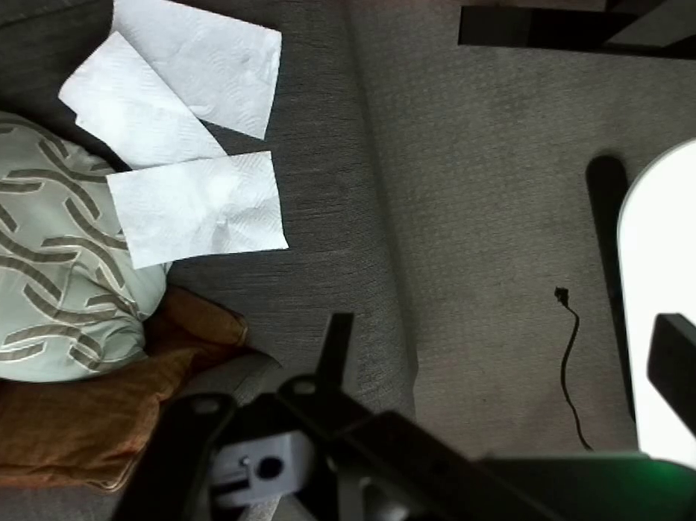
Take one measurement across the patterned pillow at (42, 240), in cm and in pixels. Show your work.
True size ≈ 40.0 cm
Edges: (42, 128), (42, 381)
Size in the image = 381 - 128 = 253 px
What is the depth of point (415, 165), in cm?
127.4
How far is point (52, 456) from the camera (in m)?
0.747
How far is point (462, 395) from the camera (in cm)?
142.4
